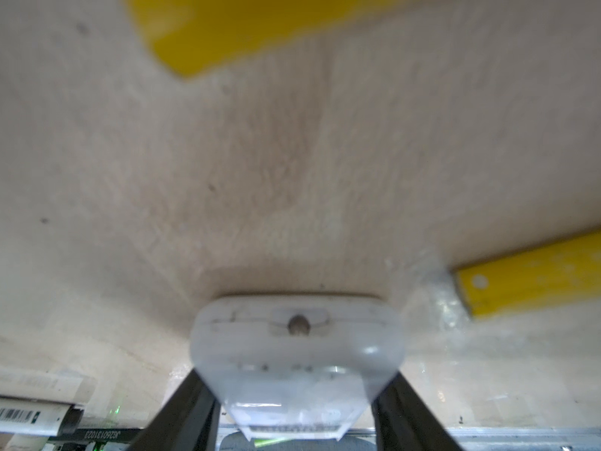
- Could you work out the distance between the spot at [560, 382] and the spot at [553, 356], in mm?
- About 36 mm
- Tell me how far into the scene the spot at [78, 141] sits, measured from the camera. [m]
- About 0.034 m
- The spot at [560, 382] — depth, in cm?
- About 10.4 cm
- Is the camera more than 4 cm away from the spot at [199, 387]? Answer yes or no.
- Yes
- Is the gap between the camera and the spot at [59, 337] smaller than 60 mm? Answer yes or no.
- No
